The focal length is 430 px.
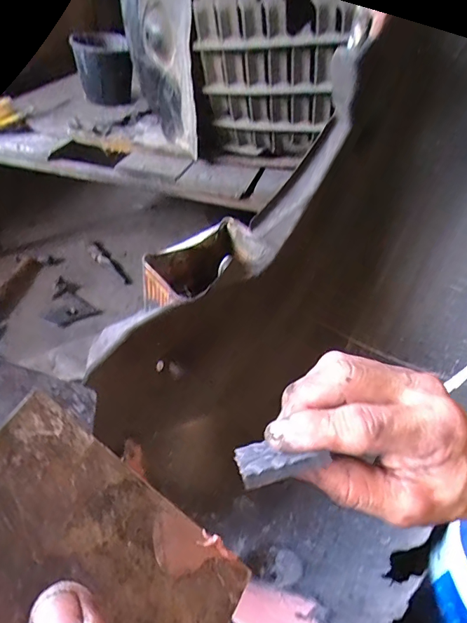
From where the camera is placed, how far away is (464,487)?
201mm

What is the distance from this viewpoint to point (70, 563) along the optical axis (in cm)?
14.9

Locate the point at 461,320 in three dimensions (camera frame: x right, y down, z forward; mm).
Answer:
(370, 15, 693)

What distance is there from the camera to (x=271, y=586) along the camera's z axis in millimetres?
409

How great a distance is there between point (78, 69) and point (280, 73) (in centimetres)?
47.0

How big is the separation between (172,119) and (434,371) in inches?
22.11

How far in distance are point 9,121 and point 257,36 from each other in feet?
1.477

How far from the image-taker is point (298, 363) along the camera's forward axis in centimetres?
56.9

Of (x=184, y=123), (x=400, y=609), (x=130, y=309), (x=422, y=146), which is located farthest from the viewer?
(x=130, y=309)

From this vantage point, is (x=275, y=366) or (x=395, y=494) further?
(x=275, y=366)

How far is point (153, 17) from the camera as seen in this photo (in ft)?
1.965

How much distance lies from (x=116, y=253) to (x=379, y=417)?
0.805m

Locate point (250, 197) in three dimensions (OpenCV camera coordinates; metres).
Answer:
(0.026, -0.169, 0.636)

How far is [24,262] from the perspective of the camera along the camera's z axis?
2.727 ft

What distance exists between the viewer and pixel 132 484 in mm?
180

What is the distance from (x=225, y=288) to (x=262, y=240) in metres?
0.078

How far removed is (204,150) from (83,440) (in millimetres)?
570

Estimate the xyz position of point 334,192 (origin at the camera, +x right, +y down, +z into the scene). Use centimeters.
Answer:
(19.0, -22.3, 80.3)

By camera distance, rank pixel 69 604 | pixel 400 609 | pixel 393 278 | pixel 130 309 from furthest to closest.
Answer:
pixel 393 278 > pixel 130 309 > pixel 400 609 > pixel 69 604

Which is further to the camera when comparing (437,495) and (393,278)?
(393,278)

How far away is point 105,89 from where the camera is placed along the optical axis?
83.2 centimetres

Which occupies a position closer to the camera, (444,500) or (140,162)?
(444,500)

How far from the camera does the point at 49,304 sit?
0.784m
